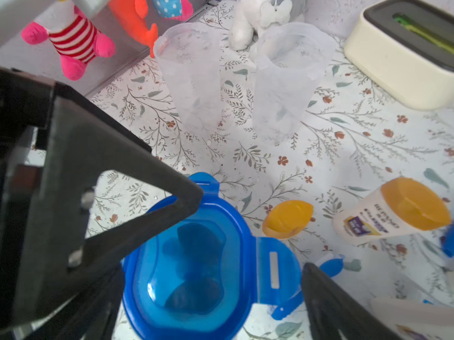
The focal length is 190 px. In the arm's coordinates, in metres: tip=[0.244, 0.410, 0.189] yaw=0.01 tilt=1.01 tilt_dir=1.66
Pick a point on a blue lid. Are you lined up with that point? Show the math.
Blue lid: at (219, 257)
Spot straight below the gripper: (219, 277)
Error right in the image ≈ 0.000 m
Error up in the image ≈ 0.010 m
Image right, in the arm's axes = (cos(yaw), sin(yaw)) = (cos(0.01), sin(0.01)) = (1.000, 0.010)
Image up, in the arm's axes = (-sin(yaw), cos(yaw)) = (-0.010, 1.000)
Move = error right × image right + error up × image up = 0.000 × (1.000, 0.010) + 0.010 × (-0.010, 1.000) = (0.000, 0.010) m
New position = tip + move = (0.244, 0.410) + (0.000, 0.010) = (0.244, 0.420) m
Distance to move = √(0.000² + 0.010²) = 0.010 m
Lined up (within 0.02 m)? 0.010 < 0.02, so yes
